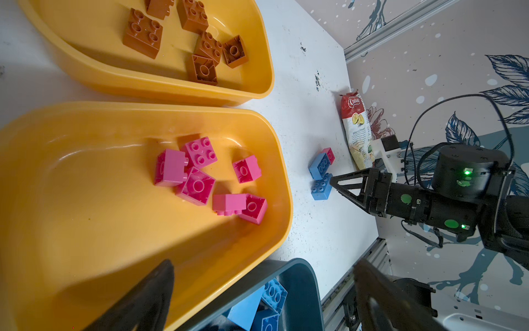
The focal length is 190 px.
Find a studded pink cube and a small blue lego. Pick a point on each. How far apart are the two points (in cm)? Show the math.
Studded pink cube: pixel (195, 189), depth ≈ 21.5 cm
Small blue lego: pixel (274, 294), depth ≈ 27.7 cm
Gap across the image ≈ 18.3 cm
Depth gap = 27.7 - 21.5 = 6.2 cm
Straight-line distance = sqrt(gap across the image^2 + depth gap^2) = sqrt(18.3^2 + 6.2^2) = 19.3 cm
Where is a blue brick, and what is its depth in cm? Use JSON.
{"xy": [320, 164], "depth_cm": 43.2}
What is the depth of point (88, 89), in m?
0.177
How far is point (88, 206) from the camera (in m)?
0.162
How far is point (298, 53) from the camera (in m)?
0.490
